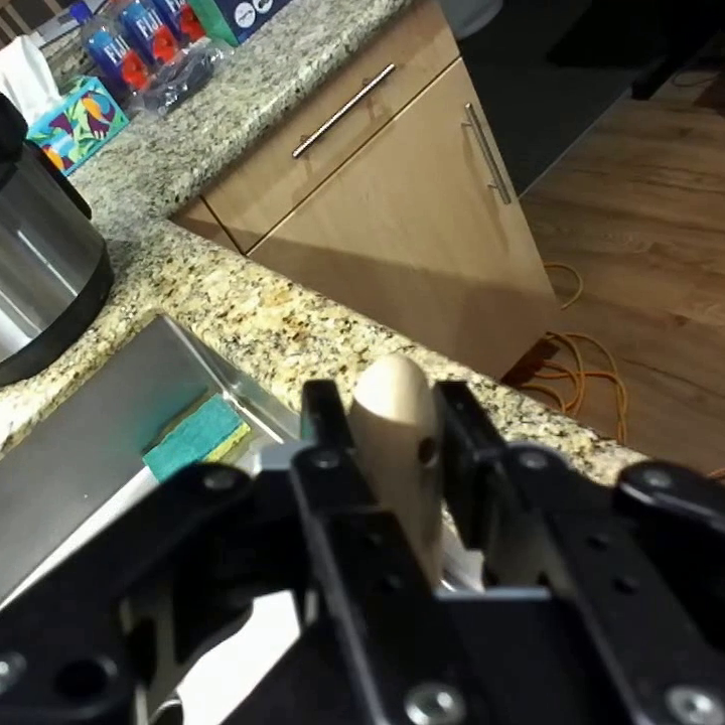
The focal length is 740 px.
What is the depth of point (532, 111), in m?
2.085
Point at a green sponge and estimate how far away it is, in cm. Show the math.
Position in the image: (199, 439)
Edges: (156, 479), (235, 409)
Apparent span = sqrt((235 - 156)^2 + (479 - 409)^2) = 106 px
Physical span: about 11.4 cm
Distance from the camera = focal length * physical span / apparent span = 740 * 11.4 / 106 = 79.6 cm
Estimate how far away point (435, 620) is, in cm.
8.6
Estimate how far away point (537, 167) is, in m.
1.922
